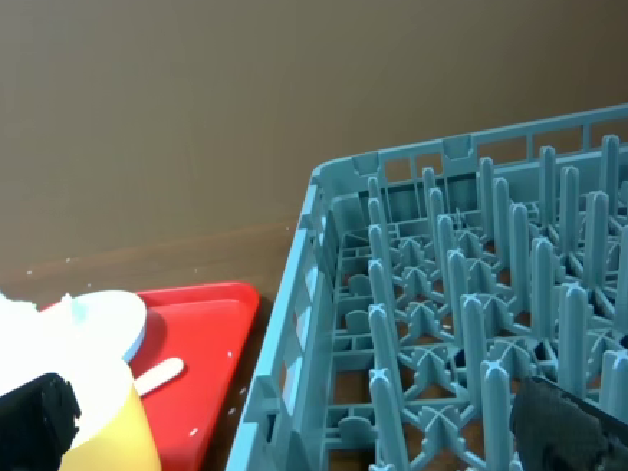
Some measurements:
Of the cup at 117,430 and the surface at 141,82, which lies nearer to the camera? The cup at 117,430.
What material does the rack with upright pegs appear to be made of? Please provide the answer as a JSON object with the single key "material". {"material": "plastic"}
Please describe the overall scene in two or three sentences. A teal rack with many upright pegs stands on a brown wooden-looking surface in front of a plain wall. To its left is a red tray holding a white rounded item and a pale handle-like object, with a brightly lit yellow and white object in front. Black gripper tips are visible at the lower left and lower right edges.
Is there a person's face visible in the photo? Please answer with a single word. No
